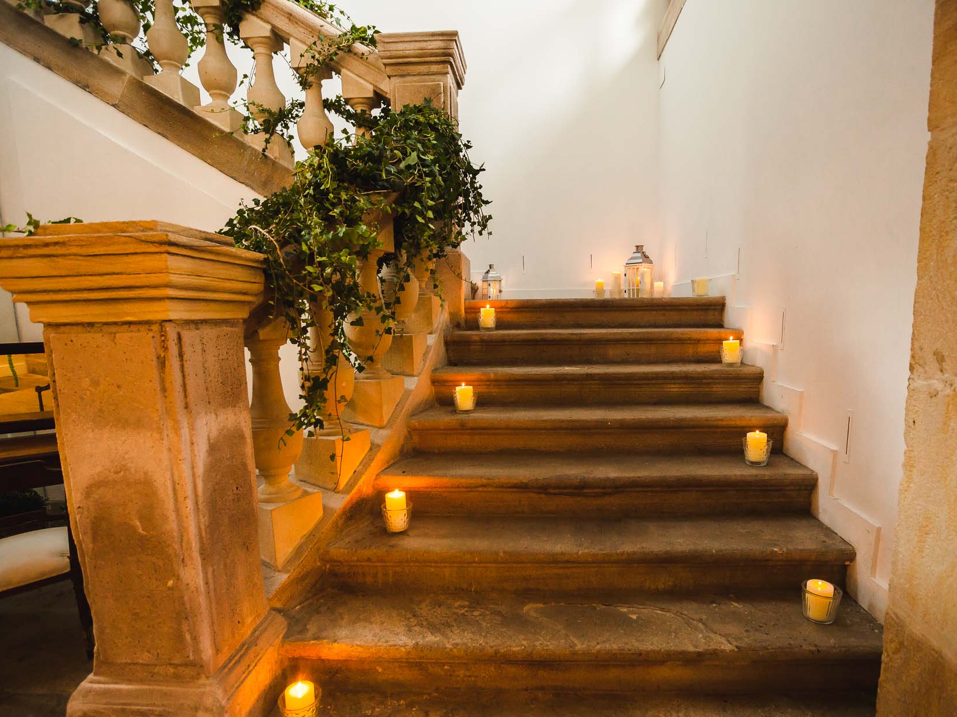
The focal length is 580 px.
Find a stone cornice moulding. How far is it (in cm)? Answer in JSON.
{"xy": [126, 273], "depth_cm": 113.0}
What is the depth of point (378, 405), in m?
2.072
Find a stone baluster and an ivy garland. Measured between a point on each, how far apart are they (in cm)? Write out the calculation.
Stone baluster: at (277, 452), depth ~ 159.6 cm
Ivy garland: at (349, 226), depth ~ 164.6 cm
Offset in the image plane ~ 65.6 cm
Depth offset = 164.6 - 159.6 = 5.0 cm
Distance = sqrt(offset in the image plane**2 + depth offset**2) = sqrt(65.6**2 + 5.0**2) = 65.8 cm
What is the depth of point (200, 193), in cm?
244.8
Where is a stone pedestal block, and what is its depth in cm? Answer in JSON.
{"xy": [286, 525], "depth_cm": 163.8}
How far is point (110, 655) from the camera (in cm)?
129.8
